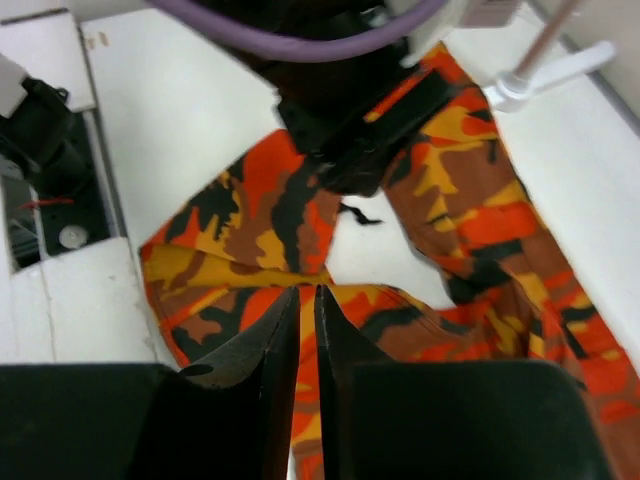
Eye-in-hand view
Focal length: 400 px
1. The camouflage trousers seen at (252,235) — left of the gripper or not? Yes or no?
yes
2. What distance along the pointing axis separates the jaws from the camouflage trousers seen at (252,235)? Reply in plain English.
The along-axis distance from the fingertips to the camouflage trousers seen at (252,235) works out to 22.8cm.
